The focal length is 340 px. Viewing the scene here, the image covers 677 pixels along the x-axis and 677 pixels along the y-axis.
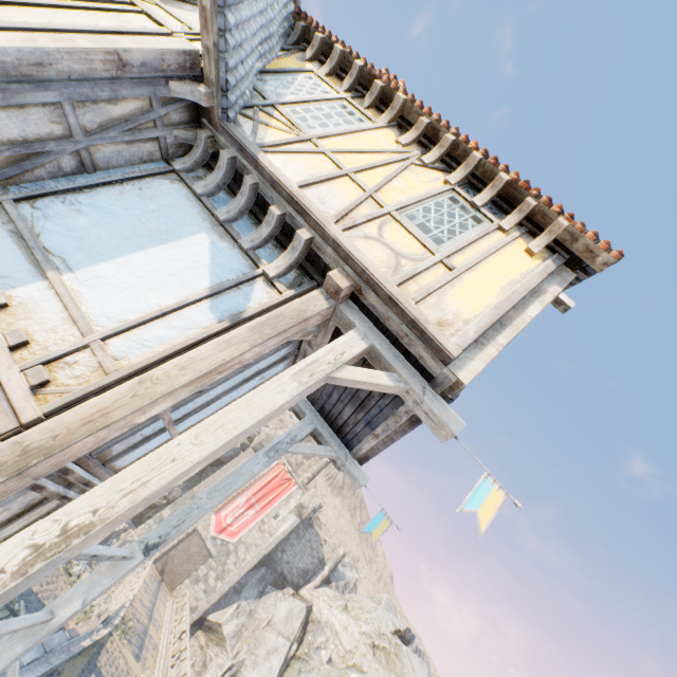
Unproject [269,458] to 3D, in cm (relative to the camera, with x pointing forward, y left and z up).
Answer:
(527, 108, -187)

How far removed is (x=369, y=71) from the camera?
18.3 ft

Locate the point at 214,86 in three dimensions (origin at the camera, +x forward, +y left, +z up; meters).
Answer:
(3.92, 1.44, 2.92)

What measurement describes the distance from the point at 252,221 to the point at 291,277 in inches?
39.3

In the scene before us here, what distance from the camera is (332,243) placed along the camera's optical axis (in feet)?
12.1

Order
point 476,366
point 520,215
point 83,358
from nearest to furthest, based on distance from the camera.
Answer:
point 83,358, point 476,366, point 520,215

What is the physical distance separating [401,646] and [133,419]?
143 ft

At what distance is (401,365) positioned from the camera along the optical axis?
3514 mm

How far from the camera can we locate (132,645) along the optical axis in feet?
48.0

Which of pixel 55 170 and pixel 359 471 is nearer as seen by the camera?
pixel 55 170

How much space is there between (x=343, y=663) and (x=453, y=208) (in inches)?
1542

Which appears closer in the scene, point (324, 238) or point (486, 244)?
point (324, 238)

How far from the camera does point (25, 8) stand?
3545 millimetres

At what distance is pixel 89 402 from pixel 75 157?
9.93 ft

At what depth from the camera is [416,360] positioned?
350 centimetres

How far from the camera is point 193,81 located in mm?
4000

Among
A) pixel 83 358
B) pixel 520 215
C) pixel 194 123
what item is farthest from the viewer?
pixel 520 215

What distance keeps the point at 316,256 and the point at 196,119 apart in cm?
250

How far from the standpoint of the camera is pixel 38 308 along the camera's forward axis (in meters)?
2.99

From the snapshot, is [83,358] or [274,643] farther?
[274,643]

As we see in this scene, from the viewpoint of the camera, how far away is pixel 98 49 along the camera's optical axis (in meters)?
3.36

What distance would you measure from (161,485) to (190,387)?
0.80 m

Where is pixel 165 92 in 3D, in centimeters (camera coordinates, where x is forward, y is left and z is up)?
(392, 200, 285)
